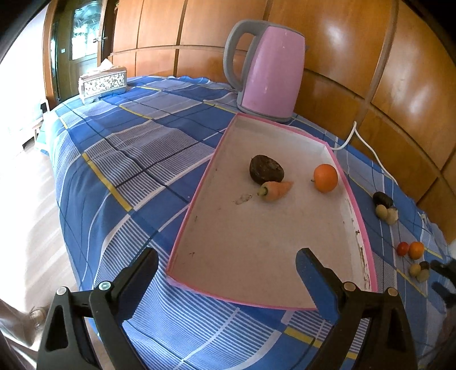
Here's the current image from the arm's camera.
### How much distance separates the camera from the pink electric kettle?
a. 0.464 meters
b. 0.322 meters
b

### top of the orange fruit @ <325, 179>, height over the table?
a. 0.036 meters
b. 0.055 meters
a

